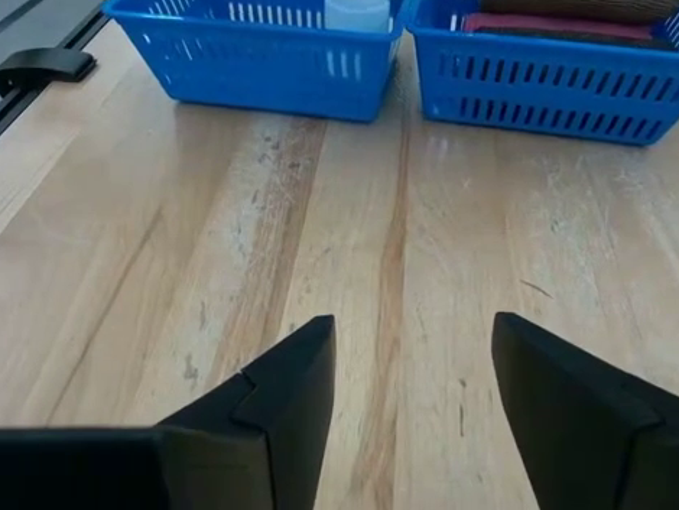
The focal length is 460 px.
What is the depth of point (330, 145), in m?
0.253
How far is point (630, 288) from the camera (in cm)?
19.3
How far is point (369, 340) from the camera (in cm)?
17.8
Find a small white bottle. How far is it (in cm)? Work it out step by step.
Location: (351, 18)
Endpoints: (325, 11), (389, 11)
Size in the image = 389 - 325 = 64 px
Actual size ≈ 3.6 cm
Depth = focal length * actual size / size in the image = 460 * 3.6 / 64 = 25.9 cm
